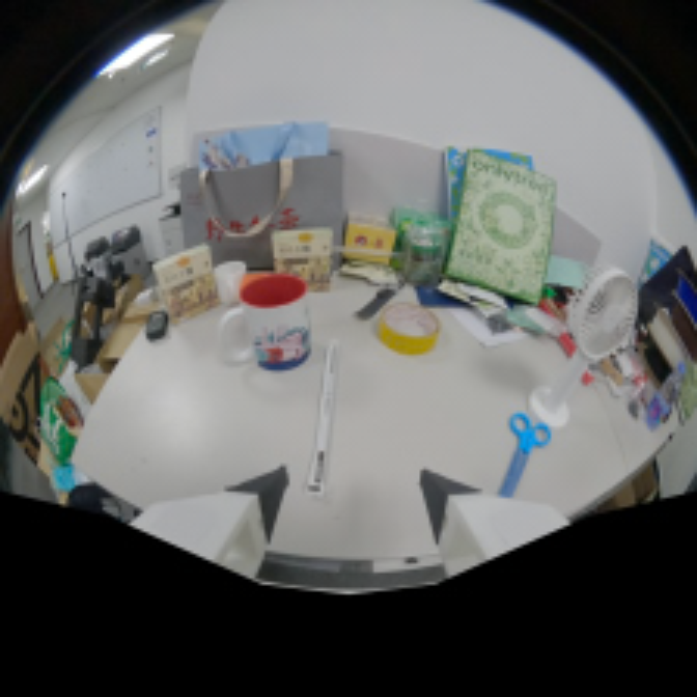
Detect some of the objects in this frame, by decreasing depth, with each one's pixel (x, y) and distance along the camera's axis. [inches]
- yellow box: [362, 231], 18.9 in
- green plastic container: [424, 247], 17.8 in
- green book: [502, 241], 16.8 in
- beige small box: [306, 253], 16.6 in
- gray paper bag: [238, 213], 15.8 in
- white mug: [228, 275], 15.8 in
- yellow tape roll: [409, 328], 15.6 in
- beige small box: [185, 281], 14.5 in
- white mug: [272, 325], 11.1 in
- blue scissors: [530, 437], 9.8 in
- white ruler: [315, 483], 8.4 in

